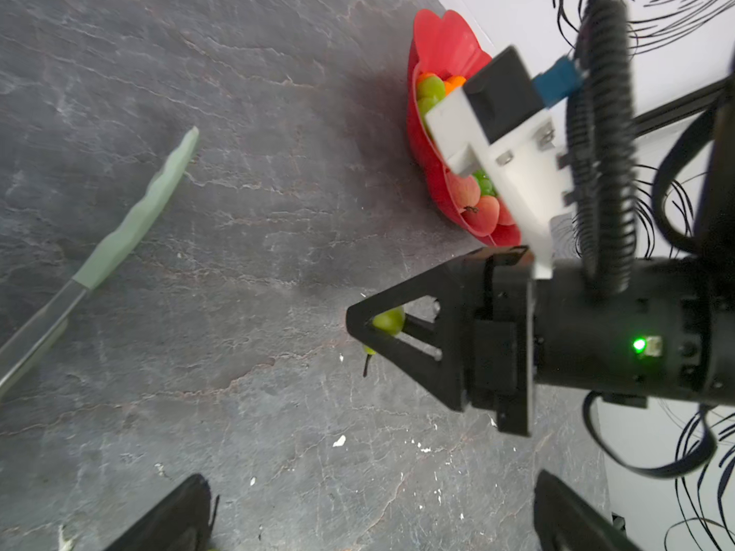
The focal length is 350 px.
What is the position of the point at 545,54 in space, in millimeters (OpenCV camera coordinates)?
(311, -358, 615)

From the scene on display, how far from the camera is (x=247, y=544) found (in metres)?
0.188

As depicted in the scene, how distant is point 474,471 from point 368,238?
24.3cm

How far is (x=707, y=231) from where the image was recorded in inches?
4.60

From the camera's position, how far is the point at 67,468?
0.481ft

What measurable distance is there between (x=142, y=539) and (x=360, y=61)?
1.196 ft

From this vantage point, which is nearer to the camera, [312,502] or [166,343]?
[166,343]

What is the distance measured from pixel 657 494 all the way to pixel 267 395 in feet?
2.538

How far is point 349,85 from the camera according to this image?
32.3cm

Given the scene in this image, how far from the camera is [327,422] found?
0.238 m

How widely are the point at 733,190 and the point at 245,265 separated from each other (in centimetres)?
22.1

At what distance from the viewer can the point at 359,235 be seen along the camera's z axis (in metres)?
0.294

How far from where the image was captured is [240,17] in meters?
0.255

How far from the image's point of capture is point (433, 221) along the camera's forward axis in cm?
37.6

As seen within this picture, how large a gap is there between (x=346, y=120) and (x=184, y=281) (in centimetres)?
19.4

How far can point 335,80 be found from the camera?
31.1 cm

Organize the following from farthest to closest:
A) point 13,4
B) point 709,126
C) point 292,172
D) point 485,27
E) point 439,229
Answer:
1. point 485,27
2. point 439,229
3. point 292,172
4. point 13,4
5. point 709,126

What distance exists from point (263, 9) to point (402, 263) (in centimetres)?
21.5

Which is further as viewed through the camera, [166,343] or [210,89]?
[210,89]

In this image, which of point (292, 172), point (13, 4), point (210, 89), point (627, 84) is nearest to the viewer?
point (627, 84)

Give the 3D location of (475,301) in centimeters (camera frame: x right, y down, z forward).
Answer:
(4.4, 1.0, 14.2)

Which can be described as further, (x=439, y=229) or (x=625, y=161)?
(x=439, y=229)

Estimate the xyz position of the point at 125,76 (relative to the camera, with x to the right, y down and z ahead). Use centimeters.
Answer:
(-13.0, -10.0, 19.5)
